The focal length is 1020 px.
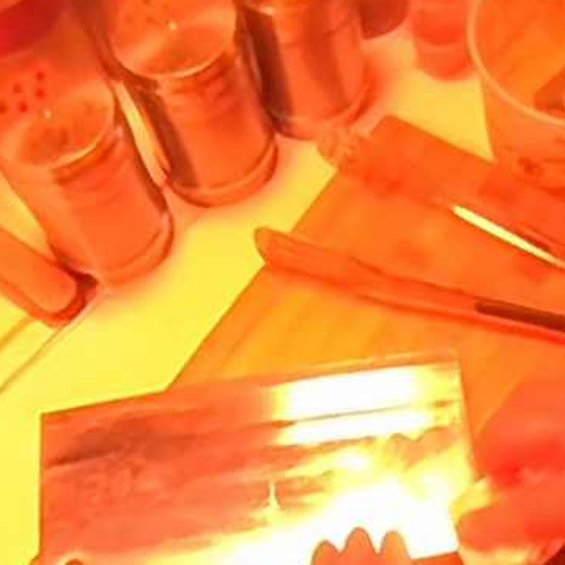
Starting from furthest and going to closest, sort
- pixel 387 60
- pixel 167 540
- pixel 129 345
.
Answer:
pixel 387 60 → pixel 129 345 → pixel 167 540

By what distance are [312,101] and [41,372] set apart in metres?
0.206

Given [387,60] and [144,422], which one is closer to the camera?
[144,422]

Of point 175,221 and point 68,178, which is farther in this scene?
point 175,221

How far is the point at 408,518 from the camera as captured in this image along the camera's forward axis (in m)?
0.448

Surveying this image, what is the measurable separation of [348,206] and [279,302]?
0.066 m

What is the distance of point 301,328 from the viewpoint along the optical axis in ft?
1.650

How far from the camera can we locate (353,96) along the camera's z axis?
0.576 metres

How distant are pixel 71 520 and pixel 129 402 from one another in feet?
0.202

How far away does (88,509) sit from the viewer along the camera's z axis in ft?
1.553

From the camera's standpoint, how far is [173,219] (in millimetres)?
573

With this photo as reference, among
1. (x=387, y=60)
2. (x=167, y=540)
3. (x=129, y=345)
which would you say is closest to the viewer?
(x=167, y=540)

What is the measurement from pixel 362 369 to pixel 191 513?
10.5 cm

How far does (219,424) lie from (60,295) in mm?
117

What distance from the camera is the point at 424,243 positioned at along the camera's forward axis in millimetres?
514

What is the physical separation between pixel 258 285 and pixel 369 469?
113 millimetres

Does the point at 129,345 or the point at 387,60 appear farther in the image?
the point at 387,60

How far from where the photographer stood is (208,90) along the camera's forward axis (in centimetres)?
51.1

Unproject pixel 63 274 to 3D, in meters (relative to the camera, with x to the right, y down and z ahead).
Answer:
(-0.114, -0.004, 0.542)

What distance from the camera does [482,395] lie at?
467 mm

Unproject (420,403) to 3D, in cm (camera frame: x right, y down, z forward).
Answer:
(6.5, 5.7, 47.3)

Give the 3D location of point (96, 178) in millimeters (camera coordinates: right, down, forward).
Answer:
(-88, -49, 496)

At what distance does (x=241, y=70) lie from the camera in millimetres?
512
